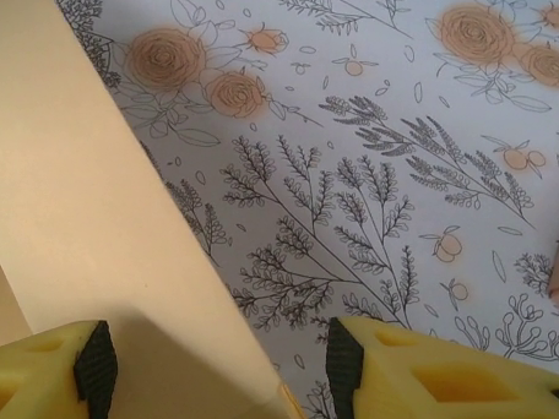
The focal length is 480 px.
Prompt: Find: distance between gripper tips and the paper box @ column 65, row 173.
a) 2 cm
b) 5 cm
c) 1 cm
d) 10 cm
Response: b) 5 cm

